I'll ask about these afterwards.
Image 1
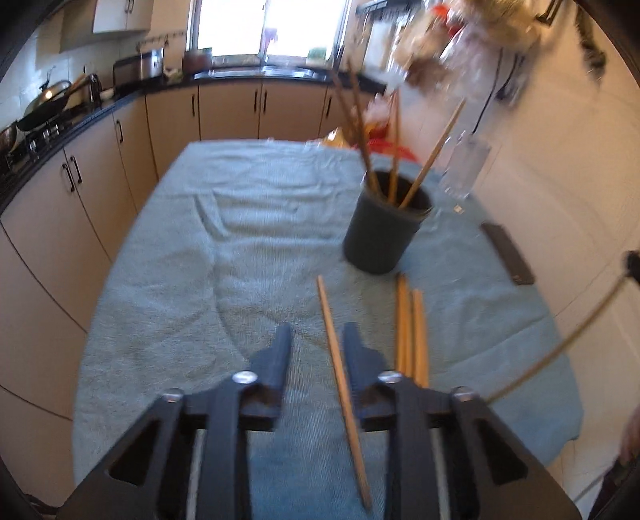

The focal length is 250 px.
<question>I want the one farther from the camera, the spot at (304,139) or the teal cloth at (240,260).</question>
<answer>Probably the spot at (304,139).</answer>
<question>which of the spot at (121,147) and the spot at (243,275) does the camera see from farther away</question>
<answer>The spot at (121,147) sits farther back.</answer>
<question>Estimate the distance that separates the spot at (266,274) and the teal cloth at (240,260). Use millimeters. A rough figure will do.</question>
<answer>The distance is about 36 millimetres.</answer>
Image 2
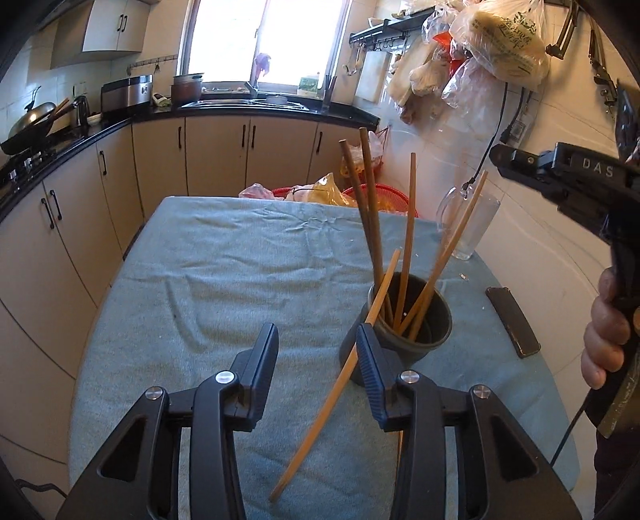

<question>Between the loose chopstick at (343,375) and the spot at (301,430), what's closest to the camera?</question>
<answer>The loose chopstick at (343,375) is in front.</answer>
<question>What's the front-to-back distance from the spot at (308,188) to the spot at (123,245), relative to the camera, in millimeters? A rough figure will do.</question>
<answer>Around 269 millimetres deeper.</answer>
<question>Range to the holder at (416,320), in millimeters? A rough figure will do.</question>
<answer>About 210 millimetres from the camera.</answer>
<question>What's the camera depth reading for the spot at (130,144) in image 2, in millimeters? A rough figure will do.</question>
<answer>The depth is 965 millimetres.</answer>
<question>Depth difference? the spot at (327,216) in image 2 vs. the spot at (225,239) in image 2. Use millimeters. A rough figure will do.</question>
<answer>107 millimetres, approximately.</answer>
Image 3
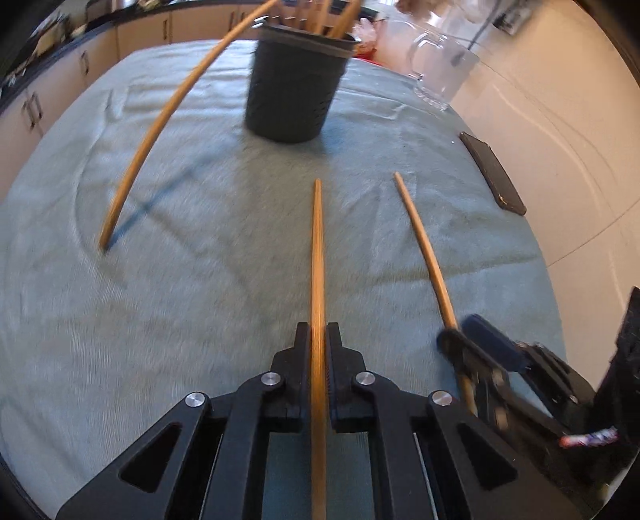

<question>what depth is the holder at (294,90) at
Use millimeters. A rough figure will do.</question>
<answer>Looks like 143 millimetres.</answer>
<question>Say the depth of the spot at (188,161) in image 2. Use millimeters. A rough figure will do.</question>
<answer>1168 millimetres from the camera.</answer>
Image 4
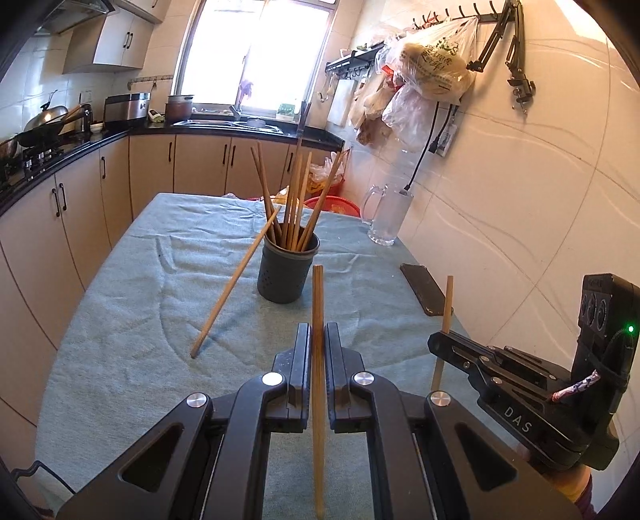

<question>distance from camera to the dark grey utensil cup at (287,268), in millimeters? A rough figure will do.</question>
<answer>Estimated at 336 millimetres.</answer>
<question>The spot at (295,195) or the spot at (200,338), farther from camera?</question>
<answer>The spot at (295,195), it's more distant.</answer>
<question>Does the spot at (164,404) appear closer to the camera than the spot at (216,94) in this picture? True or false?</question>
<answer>True</answer>
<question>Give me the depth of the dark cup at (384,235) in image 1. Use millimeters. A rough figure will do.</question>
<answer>It's roughly 247 millimetres from the lens.</answer>
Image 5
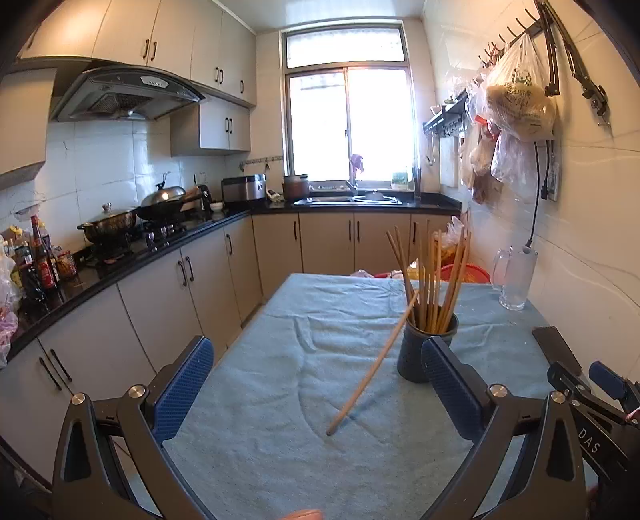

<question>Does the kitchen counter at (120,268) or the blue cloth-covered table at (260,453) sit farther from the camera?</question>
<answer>I think the kitchen counter.</answer>
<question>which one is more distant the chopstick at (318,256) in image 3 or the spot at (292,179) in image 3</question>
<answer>Looks like the spot at (292,179) in image 3.</answer>
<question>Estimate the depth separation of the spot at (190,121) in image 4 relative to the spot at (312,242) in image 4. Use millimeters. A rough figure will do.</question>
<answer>It's 1030 millimetres deeper.</answer>
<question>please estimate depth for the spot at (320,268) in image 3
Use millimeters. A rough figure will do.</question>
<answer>It's roughly 145 millimetres from the lens.</answer>
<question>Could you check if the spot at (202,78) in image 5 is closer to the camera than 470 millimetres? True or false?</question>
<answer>False</answer>
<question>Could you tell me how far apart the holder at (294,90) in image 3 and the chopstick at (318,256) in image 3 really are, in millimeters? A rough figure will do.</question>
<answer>Estimated: 122 millimetres.</answer>
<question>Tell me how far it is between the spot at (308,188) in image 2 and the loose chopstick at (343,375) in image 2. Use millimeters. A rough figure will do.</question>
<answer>Straight line: 746 millimetres.</answer>
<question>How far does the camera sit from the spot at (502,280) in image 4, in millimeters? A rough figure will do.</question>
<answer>The depth is 464 millimetres.</answer>
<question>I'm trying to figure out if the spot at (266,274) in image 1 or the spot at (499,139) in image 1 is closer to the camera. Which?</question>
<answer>Looks like the spot at (266,274) in image 1.</answer>
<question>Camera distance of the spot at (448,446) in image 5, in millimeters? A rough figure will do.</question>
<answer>Approximately 213 millimetres.</answer>
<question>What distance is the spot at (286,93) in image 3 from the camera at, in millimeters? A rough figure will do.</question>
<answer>Its depth is about 145 millimetres.</answer>
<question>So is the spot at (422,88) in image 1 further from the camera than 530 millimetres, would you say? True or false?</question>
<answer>True</answer>
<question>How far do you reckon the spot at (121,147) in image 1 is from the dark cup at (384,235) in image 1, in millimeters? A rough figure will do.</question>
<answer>I get 1350 millimetres.</answer>
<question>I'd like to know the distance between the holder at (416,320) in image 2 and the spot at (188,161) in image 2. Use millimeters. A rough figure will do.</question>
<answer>The distance is about 1421 millimetres.</answer>
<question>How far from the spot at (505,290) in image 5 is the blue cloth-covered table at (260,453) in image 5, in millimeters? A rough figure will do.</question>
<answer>About 627 millimetres.</answer>
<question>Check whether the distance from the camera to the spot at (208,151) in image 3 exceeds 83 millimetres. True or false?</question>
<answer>True</answer>
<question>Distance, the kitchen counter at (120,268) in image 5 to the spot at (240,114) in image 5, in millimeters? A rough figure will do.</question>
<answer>1688 millimetres</answer>
